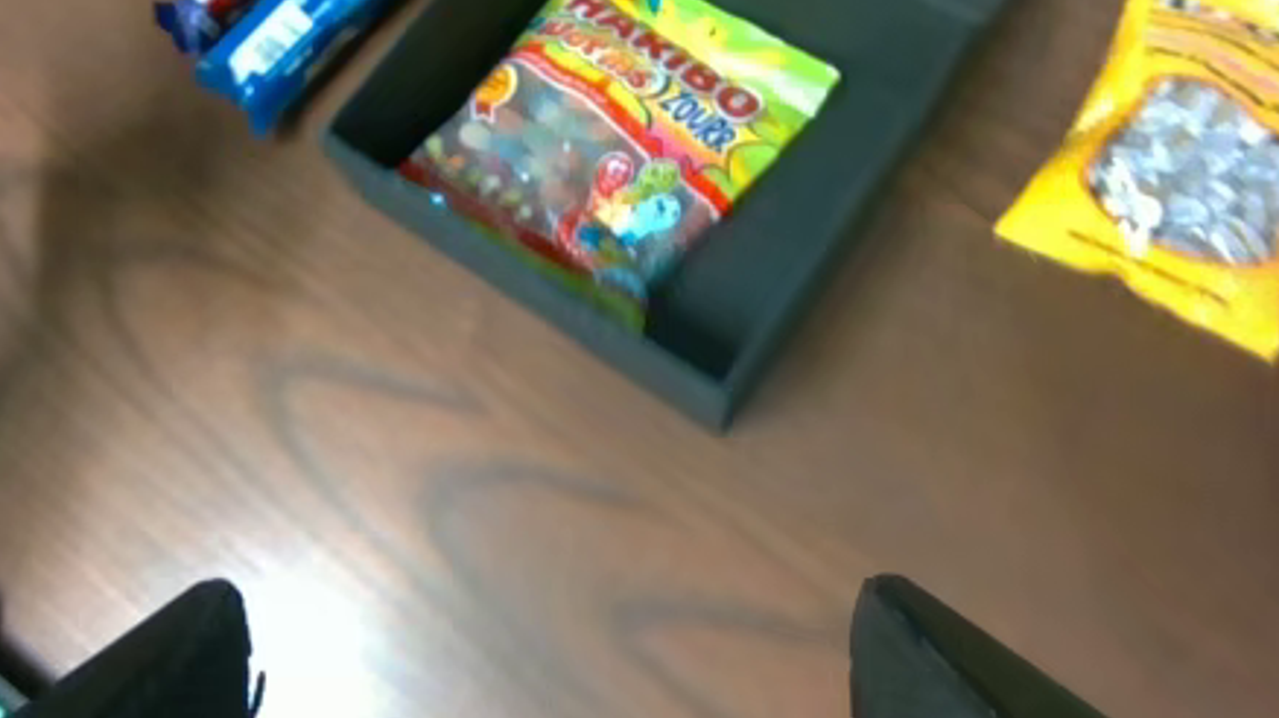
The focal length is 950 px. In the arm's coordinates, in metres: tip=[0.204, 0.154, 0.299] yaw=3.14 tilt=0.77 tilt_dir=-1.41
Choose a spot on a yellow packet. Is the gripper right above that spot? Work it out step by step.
Yellow packet: pixel (1257, 65)
Where the gripper would land: (654, 633)
Offset right in the image ≈ 0.262 m
Offset up in the image ≈ 0.227 m
Image right, in the arm's axes = (cos(yaw), sin(yaw)) = (cos(3.14), sin(3.14)) = (-1.000, 0.002)
Image up, in the arm's axes = (-sin(yaw), cos(yaw)) = (-0.002, -1.000)
Move = offset right · image right + offset up · image up = 0.262 · (-1.000, 0.002) + 0.227 · (-0.002, -1.000) = (-0.262, -0.226) m
New position = tip + move = (0.204, 0.154) + (-0.262, -0.226) = (-0.058, -0.072) m
Distance to move = √((-0.262)² + (-0.226)²) = 0.346 m
Lined up (within 0.02 m)? 0.346 ≥ 0.02, so no
